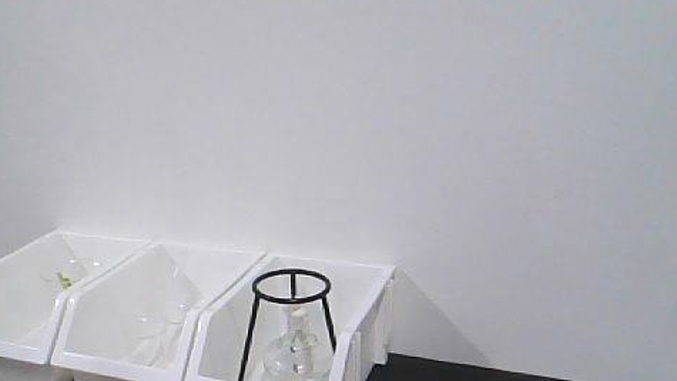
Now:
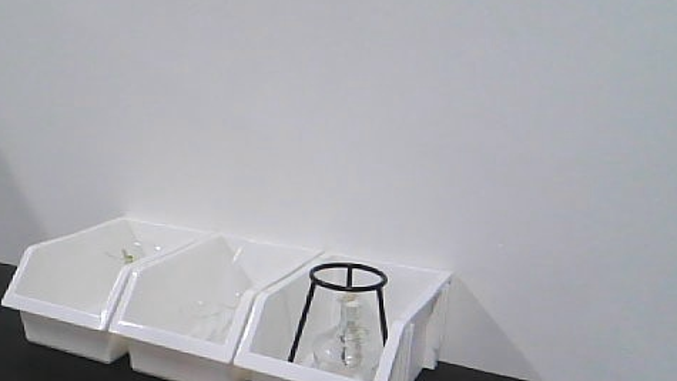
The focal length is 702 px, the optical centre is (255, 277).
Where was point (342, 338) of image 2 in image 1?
[292, 349]
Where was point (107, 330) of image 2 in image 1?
[49, 363]
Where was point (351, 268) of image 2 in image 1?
[294, 275]
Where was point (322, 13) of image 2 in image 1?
[240, 10]
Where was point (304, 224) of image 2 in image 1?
[243, 227]
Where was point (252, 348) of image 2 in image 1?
[201, 371]
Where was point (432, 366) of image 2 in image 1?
[383, 361]
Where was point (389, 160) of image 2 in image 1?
[323, 158]
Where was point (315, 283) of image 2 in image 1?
[259, 297]
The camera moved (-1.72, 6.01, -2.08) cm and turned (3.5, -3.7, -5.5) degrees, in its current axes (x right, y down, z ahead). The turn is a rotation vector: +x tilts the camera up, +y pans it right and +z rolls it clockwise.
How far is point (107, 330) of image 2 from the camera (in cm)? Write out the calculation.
Same point in image 1: (49, 363)
Lens distortion: small
With the camera's turn undone = (49, 363) rotated by (-3.5, 3.7, 5.5) degrees = (87, 387)
Parallax in y = 387 - 330 = 57 px
Pixels from centre = 387 - 277 = 110 px
Depth = (focal length * move down - pixels from centre * move ahead) / parallax = (702 * 6.01 - 110 * (-2.08)) / 57 = (4219.02 - (-228.8)) / 57 = 4447.82 / 57 = 78.0 cm
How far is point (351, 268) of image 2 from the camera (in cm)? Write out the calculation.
Same point in image 1: (294, 275)
Lens distortion: small
With the camera's turn undone = (294, 275) rotated by (-3.5, 3.7, 5.5) degrees = (338, 324)
Parallax in y = 324 - 268 = 56 px
Pixels from centre = 324 - 277 = 47 px
Depth = (focal length * move down - pixels from centre * move ahead) / parallax = (702 * 6.01 - 47 * (-2.08)) / 56 = (4219.02 - (-97.76)) / 56 = 4316.78 / 56 = 77.1 cm
